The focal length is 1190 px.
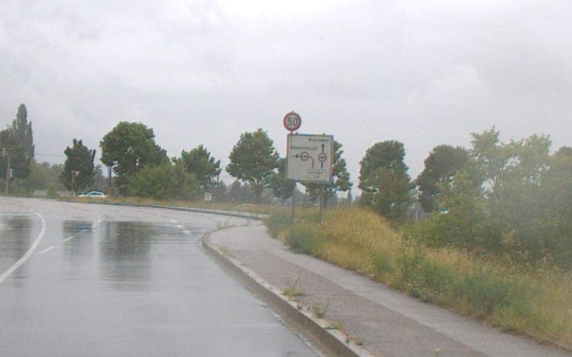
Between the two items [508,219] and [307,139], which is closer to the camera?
[508,219]

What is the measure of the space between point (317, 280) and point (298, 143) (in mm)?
20367

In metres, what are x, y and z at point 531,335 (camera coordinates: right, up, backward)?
(2.43, -1.50, -12.21)

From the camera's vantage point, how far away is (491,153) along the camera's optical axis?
29.6 metres

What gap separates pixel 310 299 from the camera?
14.4 meters

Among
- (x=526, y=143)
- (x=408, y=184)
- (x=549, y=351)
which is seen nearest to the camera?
(x=549, y=351)

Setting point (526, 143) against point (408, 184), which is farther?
point (408, 184)

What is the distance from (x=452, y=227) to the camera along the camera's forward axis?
27.8m

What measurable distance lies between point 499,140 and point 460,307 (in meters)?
16.1

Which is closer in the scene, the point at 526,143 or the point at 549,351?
the point at 549,351

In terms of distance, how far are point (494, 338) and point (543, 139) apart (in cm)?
1741

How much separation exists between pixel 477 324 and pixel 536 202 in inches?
582

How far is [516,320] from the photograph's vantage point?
1278 centimetres

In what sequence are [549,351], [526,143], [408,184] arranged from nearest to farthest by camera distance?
[549,351] < [526,143] < [408,184]

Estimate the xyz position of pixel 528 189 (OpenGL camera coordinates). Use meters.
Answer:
(5.43, -0.25, -27.68)

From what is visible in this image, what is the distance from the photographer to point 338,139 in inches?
1553

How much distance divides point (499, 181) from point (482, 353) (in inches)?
766

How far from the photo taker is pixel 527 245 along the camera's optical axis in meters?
28.5

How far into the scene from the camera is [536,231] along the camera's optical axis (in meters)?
27.4

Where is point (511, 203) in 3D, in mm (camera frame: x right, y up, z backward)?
(5062, -526, -27671)

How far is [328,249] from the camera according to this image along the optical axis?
85.0 feet

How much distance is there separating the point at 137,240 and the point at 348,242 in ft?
40.6

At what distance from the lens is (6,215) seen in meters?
38.7
